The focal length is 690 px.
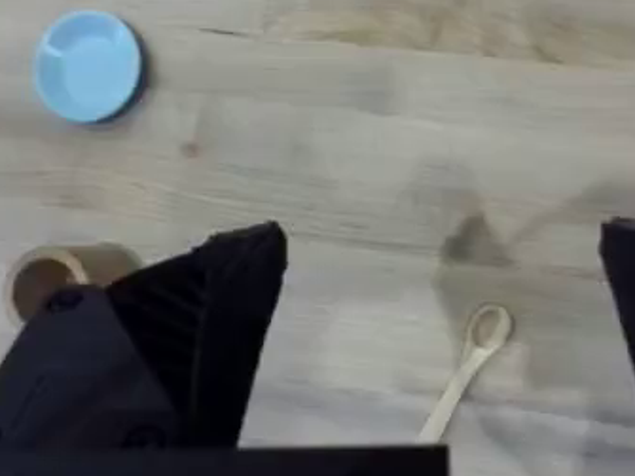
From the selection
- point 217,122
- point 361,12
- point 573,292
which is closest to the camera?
point 573,292

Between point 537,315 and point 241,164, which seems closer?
point 537,315

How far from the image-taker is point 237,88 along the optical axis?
0.492 m

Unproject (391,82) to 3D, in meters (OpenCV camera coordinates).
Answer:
(0.049, -0.105, 0.460)

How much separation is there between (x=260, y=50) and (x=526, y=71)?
18.3 centimetres

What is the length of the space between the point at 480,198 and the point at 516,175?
28 mm

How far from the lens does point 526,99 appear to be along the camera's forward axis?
0.435 m

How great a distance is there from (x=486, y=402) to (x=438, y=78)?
215 mm

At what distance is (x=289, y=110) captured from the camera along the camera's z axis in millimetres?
481

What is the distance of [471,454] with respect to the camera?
0.447 metres

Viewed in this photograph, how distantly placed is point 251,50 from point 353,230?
0.476 feet

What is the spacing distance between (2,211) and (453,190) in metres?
0.325

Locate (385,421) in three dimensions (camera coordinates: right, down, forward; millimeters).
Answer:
(46, 121, 463)

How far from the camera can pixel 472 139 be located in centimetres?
44.5

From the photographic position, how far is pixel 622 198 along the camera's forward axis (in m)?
0.418

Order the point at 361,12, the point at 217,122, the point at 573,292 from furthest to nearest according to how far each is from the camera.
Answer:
the point at 217,122
the point at 361,12
the point at 573,292

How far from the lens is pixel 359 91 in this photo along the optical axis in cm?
46.7

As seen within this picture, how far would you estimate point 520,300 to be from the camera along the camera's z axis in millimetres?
437

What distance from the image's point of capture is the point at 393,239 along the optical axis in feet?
1.512

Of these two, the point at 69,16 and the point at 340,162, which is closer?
the point at 340,162

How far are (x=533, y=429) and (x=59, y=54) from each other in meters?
0.417

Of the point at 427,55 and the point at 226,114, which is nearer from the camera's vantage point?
the point at 427,55

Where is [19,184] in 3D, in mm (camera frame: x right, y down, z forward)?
(-209, -39, 539)
